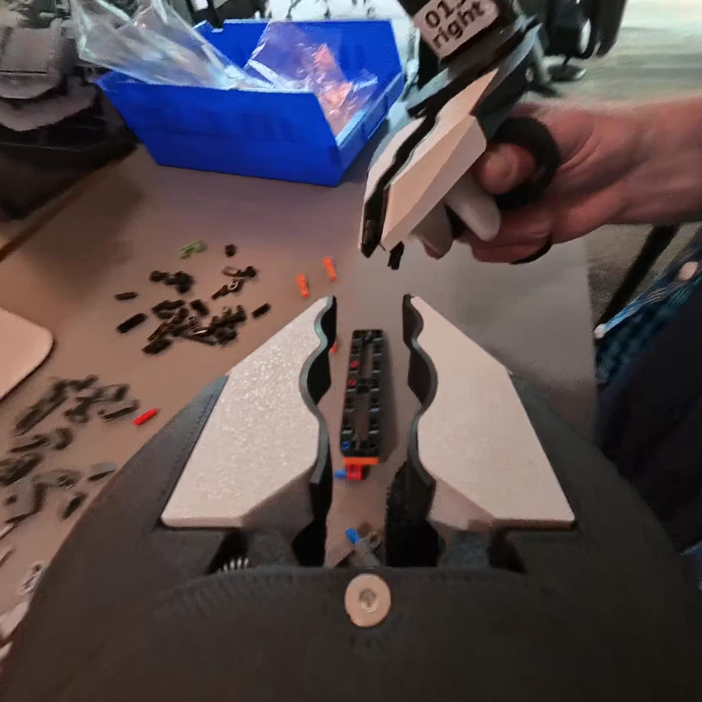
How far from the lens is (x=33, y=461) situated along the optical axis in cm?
27.0

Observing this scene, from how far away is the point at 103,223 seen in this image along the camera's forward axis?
44.3 centimetres

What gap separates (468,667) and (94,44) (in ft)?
1.694

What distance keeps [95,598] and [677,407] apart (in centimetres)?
22.2

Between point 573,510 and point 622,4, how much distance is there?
279.2 centimetres

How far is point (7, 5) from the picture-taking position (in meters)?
0.397

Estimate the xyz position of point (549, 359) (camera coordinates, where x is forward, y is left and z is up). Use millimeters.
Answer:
(261, -143, -5)

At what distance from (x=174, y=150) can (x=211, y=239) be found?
16.7 cm

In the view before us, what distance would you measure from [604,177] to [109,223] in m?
0.484

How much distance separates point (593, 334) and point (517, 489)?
0.254 m

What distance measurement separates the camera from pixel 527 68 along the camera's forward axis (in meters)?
0.152

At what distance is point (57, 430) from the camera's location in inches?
11.02

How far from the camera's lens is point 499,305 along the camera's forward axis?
11.61 inches

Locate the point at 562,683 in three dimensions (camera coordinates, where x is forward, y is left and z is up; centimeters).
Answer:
(4.2, -2.4, -3.7)

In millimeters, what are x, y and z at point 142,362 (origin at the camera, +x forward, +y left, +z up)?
(313, 165, -8)

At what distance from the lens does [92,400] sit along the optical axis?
29.4 centimetres

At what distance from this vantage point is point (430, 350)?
0.333ft

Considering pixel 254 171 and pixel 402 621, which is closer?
pixel 402 621

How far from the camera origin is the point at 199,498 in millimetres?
68

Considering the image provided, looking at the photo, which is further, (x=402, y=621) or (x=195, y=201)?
(x=195, y=201)

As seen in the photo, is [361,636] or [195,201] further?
[195,201]
